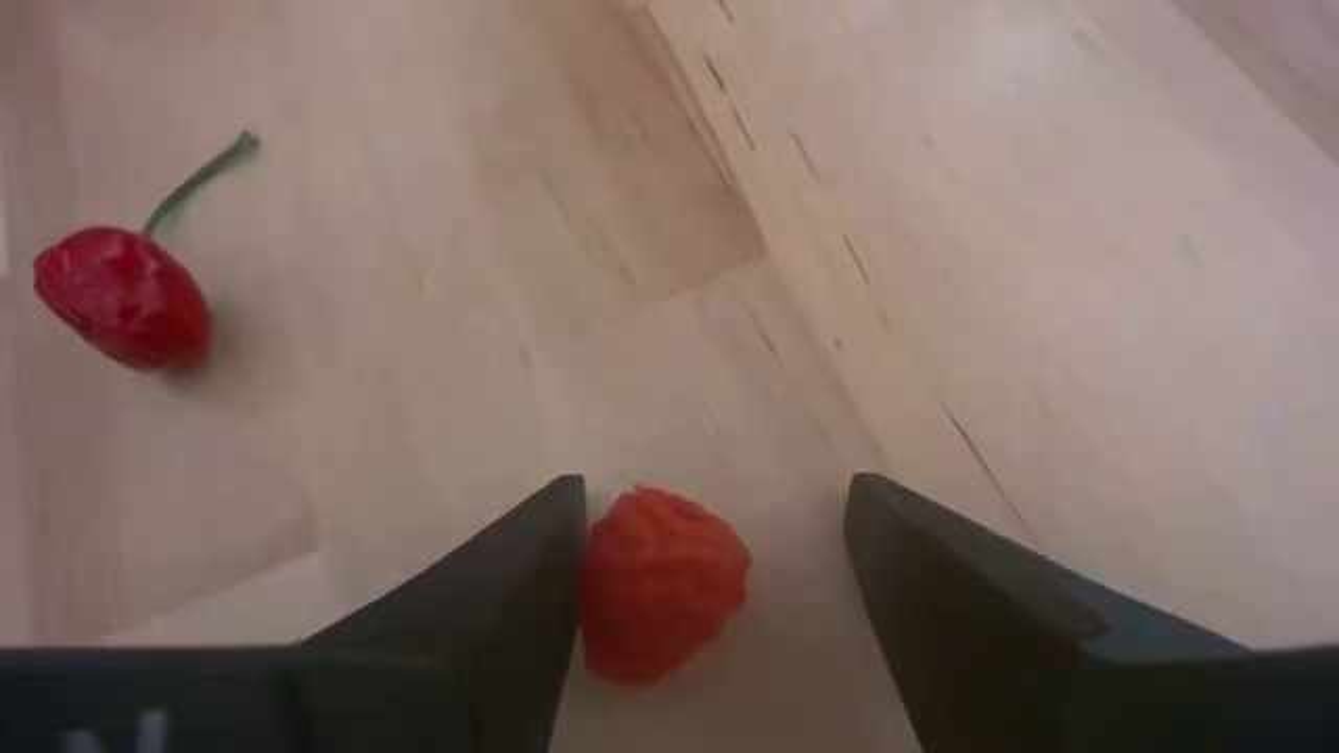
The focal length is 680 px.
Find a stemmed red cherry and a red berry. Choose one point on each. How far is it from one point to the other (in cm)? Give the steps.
Stemmed red cherry: pixel (124, 295), depth ≈ 10.6 cm
Red berry: pixel (664, 582), depth ≈ 9.0 cm
Difference across the image ≈ 9.4 cm
Depth difference = 10.6 - 9.0 = 1.6 cm
Straight-line distance = sqrt(difference across the image^2 + depth difference^2) = sqrt(9.4^2 + 1.6^2) = 9.5 cm
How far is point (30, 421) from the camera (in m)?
0.114
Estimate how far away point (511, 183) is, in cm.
12.7
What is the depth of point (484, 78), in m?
0.136
